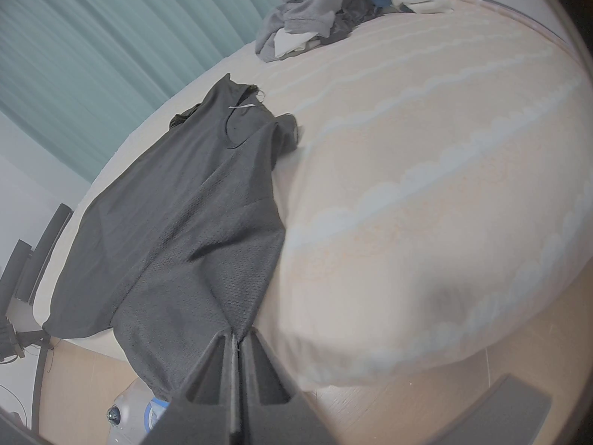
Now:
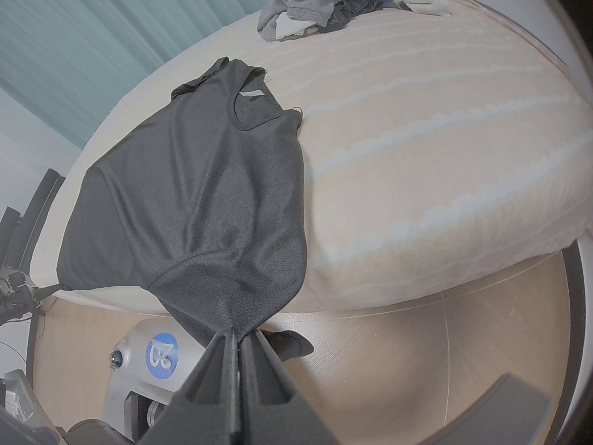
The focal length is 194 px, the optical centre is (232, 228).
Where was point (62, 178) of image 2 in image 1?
[71, 212]
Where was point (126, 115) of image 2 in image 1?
[129, 151]
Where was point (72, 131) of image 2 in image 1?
[83, 167]
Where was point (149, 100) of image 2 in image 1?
[150, 135]
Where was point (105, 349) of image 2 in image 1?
[110, 392]
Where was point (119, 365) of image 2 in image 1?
[117, 422]
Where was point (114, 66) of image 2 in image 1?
[121, 103]
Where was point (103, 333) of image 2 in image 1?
[109, 375]
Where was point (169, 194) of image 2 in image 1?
[149, 250]
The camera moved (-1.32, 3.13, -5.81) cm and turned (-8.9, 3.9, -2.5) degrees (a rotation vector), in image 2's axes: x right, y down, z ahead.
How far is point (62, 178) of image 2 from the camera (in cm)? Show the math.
Same point in image 1: (71, 212)
Lens distortion: too large to triangulate
Depth by eye ≈ 187.0 cm
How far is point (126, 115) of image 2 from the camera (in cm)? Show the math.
Same point in image 1: (129, 151)
Lens distortion: too large to triangulate
Depth by eye ≈ 70.2 cm
